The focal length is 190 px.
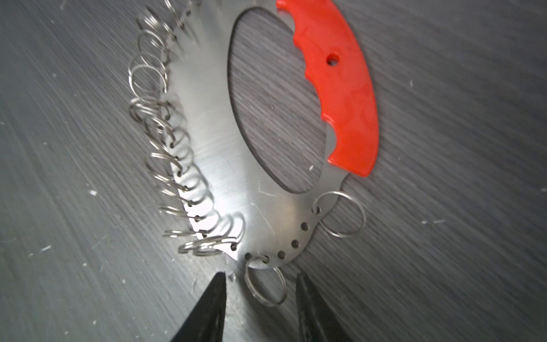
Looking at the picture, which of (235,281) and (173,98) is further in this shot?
(173,98)

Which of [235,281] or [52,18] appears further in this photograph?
[52,18]

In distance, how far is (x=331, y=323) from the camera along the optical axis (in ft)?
0.201

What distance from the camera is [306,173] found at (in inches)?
4.11

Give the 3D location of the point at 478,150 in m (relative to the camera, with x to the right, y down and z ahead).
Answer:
(0.098, -0.010, 0.086)

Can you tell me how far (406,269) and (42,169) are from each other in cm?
26.4

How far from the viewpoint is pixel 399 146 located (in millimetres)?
94

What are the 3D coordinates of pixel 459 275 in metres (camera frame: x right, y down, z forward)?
(0.086, 0.041, 0.082)

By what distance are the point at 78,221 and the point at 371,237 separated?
19.6 cm

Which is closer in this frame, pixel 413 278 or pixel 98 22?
pixel 413 278

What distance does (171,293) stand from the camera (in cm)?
11.6

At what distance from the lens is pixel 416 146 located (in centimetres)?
9.2

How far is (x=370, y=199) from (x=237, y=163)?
0.243 feet

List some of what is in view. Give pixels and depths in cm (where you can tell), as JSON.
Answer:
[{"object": "small ring", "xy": [248, 281]}, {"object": "keyring", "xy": [197, 218]}, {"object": "tabletop", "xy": [88, 148], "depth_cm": 14.9}]

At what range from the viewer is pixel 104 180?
0.461 ft

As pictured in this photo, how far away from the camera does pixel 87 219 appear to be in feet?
0.460

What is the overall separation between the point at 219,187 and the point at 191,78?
74 millimetres

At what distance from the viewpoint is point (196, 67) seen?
131 mm
